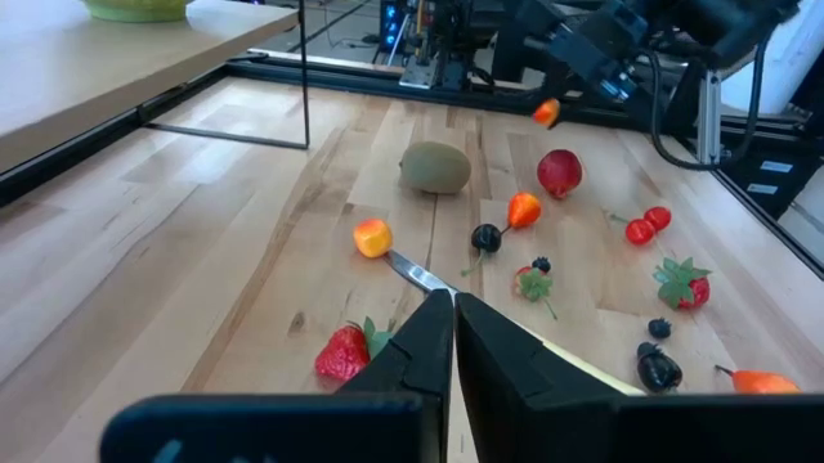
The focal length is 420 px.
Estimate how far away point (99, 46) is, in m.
0.243
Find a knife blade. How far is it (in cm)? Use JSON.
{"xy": [413, 272], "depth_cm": 32.8}
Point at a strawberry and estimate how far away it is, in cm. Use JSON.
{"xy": [683, 278], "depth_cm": 32.3}
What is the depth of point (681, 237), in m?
0.419
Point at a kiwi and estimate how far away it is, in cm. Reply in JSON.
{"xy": [435, 169], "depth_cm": 41.4}
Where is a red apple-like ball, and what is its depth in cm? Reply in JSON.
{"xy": [559, 166], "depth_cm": 44.1}
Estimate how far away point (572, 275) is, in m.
0.351
